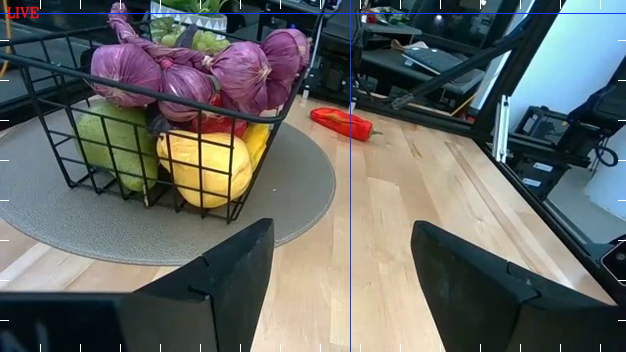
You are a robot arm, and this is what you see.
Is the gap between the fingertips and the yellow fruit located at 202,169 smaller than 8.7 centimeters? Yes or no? No
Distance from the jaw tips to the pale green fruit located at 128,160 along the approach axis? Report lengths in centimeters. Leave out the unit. 18.3
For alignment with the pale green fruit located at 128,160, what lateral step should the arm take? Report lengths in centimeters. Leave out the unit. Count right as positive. -18.5
